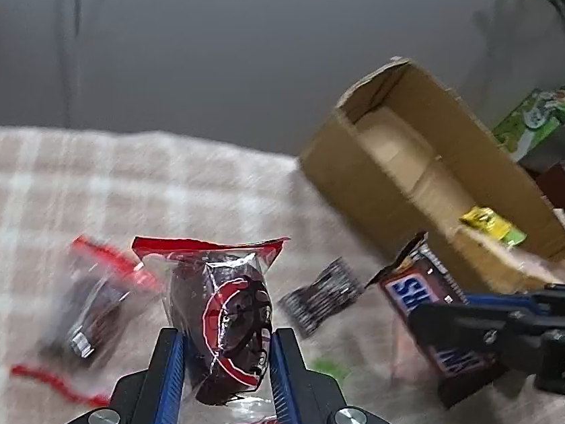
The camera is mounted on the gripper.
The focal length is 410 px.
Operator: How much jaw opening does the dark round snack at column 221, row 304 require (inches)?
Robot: 0.9 inches
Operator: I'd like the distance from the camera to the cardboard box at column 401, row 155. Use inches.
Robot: 13.4 inches
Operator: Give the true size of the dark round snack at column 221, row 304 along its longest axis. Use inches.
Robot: 1.6 inches
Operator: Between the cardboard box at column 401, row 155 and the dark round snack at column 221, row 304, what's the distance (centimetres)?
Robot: 29.2 centimetres
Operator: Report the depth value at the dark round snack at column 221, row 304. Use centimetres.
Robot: 11.1 centimetres
